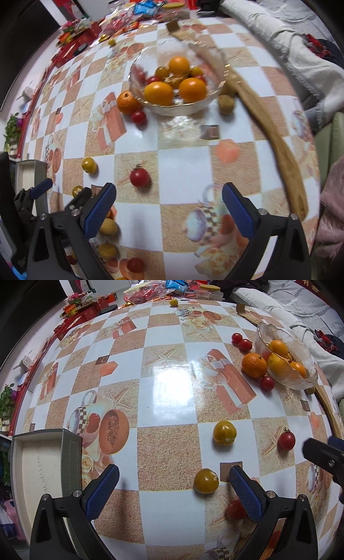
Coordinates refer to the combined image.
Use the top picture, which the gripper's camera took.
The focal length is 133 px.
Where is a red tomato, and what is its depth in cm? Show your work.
Position in the image: (139, 176)
Edge pixels: (129, 178), (149, 175)
Apparent span = √((149 − 129)² + (178 − 175)²) = 20 px
Actual span ≈ 2.3 cm
Depth = focal length × actual span ÷ apparent span = 133 × 2.3 ÷ 20 = 15.3 cm
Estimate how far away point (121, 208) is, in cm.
15.3
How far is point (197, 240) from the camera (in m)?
0.126
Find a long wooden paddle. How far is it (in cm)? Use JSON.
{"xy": [268, 128], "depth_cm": 13.2}
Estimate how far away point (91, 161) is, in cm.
16.2
